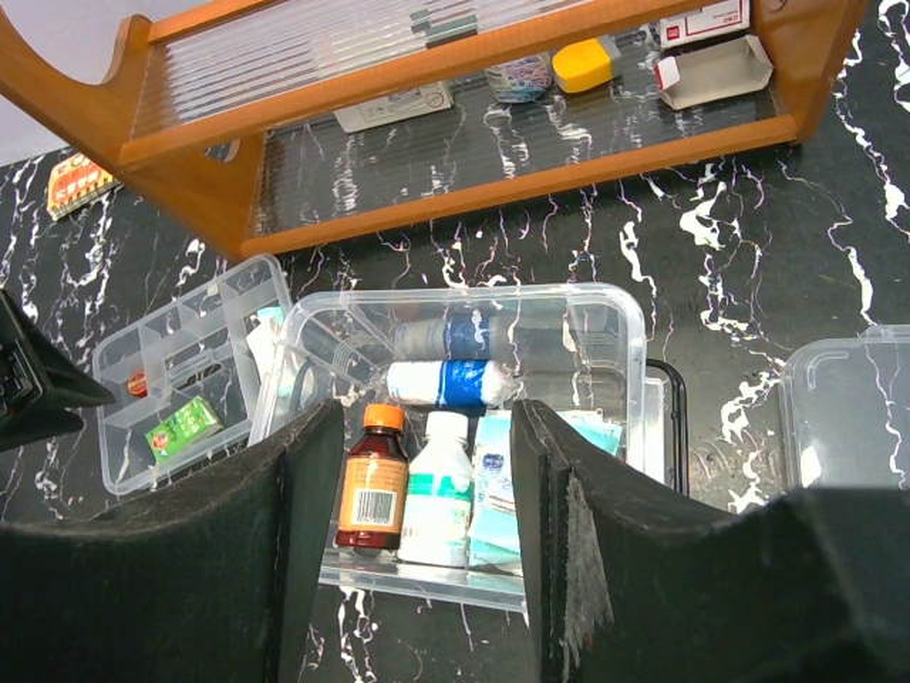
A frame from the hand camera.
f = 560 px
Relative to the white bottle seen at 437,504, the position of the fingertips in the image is higher.
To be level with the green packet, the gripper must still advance 167 mm.
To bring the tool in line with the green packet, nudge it left.
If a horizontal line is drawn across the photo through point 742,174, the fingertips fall below it.
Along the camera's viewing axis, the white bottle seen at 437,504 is 359 mm out.
